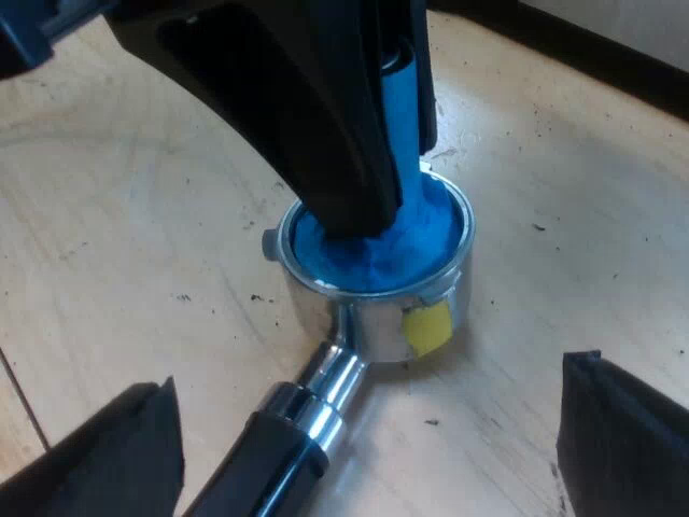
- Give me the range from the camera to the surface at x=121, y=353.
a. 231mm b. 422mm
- a
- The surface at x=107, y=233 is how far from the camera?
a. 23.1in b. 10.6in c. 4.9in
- b
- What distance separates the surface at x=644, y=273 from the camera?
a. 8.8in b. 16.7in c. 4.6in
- a
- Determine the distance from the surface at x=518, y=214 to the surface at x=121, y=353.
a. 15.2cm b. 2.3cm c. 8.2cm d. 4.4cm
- a
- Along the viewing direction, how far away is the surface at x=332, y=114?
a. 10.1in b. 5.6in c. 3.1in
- b
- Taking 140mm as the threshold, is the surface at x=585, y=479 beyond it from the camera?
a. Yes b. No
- b
